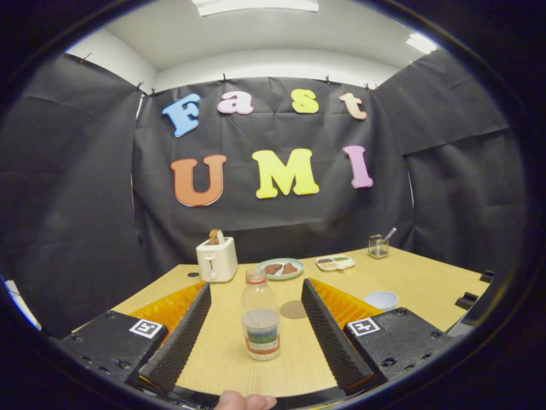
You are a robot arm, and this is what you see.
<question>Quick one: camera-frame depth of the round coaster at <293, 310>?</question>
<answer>424 mm</answer>
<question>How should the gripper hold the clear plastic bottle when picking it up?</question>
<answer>It should close gently around the bottle's sides and keep it upright so that it isn't crushed or tipped over.</answer>
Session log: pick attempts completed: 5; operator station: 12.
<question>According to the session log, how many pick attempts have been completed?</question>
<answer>The log says 5 pick attempts have been completed.</answer>
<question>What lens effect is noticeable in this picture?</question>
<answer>The picture has a strong wide-angle fisheye look, with curved lines and dark rounded edges.</answer>
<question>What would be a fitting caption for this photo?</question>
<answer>A gripper faces a wooden table set with various items in front of a black curtain with colourful letters.</answer>
